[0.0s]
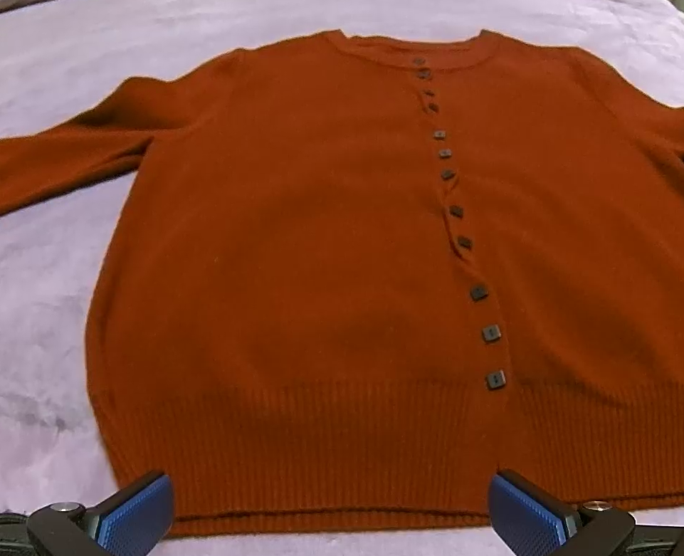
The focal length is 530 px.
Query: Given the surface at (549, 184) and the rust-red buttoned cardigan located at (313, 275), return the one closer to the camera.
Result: the rust-red buttoned cardigan located at (313, 275)
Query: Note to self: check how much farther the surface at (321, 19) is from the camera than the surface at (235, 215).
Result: approximately 261 mm
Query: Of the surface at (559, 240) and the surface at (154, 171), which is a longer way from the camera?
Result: the surface at (154, 171)
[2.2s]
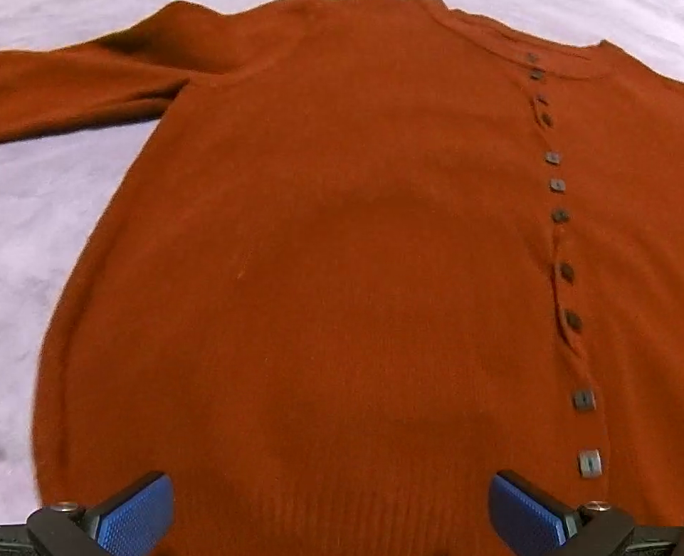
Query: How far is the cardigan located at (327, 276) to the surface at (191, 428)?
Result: approximately 92 mm
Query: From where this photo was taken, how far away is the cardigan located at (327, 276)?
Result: approximately 242 mm
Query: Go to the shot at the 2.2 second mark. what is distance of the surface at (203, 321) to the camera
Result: approximately 221 mm
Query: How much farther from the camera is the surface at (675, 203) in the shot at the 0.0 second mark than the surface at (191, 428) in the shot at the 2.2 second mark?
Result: 180 mm
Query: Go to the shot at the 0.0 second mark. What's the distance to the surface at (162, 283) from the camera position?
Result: approximately 322 mm
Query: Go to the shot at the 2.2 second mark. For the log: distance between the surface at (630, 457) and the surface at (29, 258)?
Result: approximately 309 mm
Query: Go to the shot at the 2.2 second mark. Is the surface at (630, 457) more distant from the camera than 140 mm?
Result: yep
